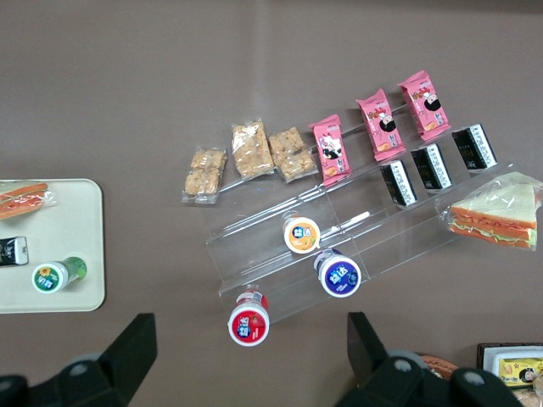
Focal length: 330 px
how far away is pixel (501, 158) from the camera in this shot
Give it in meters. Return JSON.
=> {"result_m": 0.674}
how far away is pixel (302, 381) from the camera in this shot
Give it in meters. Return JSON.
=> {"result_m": 0.675}
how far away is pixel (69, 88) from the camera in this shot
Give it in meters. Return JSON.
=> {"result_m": 0.653}
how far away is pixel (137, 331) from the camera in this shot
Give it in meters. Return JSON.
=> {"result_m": 0.120}
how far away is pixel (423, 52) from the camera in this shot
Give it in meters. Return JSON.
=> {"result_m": 0.667}
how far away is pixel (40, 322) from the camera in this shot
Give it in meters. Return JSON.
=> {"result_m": 0.660}
